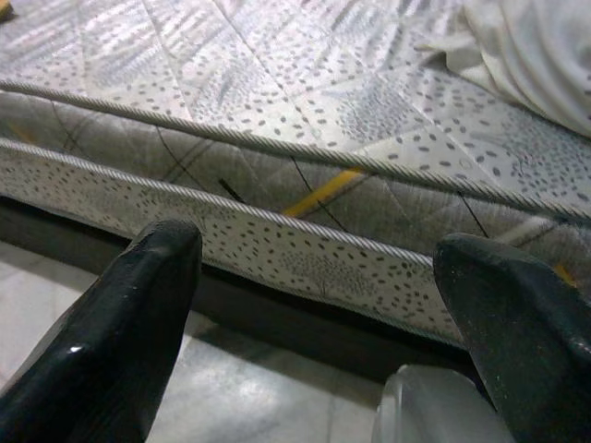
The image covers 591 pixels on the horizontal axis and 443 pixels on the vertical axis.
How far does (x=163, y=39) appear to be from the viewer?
0.49 m

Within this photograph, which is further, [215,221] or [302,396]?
[302,396]

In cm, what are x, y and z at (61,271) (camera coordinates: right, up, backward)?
(-48.9, -10.8, -77.7)

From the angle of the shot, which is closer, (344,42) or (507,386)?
(507,386)

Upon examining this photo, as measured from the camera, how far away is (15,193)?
0.59 meters

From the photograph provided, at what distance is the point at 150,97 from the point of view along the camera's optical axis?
40.2cm

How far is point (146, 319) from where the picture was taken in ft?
0.21

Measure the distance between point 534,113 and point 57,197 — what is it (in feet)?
1.96

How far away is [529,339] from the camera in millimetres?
63

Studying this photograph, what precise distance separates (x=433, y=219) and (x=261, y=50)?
0.29 meters

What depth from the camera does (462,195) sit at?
288 mm

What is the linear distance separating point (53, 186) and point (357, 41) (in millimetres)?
444

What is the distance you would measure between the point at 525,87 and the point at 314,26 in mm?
275

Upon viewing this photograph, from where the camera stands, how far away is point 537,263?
72 millimetres

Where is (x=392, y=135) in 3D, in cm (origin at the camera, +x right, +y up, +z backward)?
(8.5, 7.5, -33.0)

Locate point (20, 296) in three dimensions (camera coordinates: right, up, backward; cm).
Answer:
(-55.0, -15.3, -74.6)

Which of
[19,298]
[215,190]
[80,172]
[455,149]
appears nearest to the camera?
[455,149]

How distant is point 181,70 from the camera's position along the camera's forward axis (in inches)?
17.01

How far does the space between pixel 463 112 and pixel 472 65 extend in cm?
6.3

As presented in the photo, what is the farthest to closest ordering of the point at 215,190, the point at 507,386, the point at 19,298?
the point at 19,298, the point at 215,190, the point at 507,386

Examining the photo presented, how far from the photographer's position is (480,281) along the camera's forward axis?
0.08 meters

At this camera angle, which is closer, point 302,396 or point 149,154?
point 149,154

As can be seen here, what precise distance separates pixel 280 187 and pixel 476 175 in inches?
6.43
